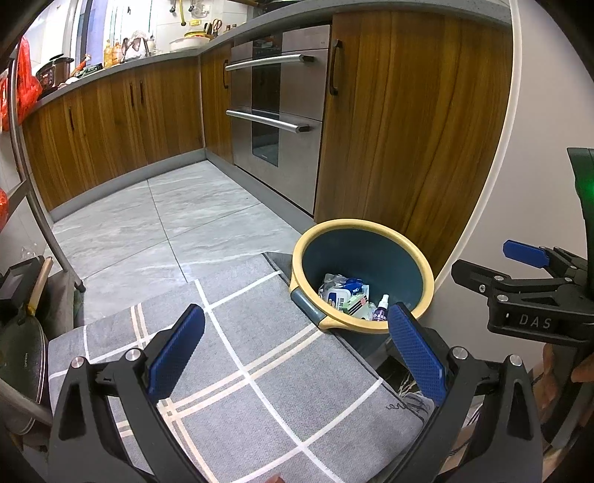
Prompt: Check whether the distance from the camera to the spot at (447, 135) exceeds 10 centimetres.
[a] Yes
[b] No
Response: a

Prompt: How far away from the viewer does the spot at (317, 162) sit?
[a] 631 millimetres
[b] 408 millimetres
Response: a

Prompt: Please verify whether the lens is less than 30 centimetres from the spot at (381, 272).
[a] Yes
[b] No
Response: b

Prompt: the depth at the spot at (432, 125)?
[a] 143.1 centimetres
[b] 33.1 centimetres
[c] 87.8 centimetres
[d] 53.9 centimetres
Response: b

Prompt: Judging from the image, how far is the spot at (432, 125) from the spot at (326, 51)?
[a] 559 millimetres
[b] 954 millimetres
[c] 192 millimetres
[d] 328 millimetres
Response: d

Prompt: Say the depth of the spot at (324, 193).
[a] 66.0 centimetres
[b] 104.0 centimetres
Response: a

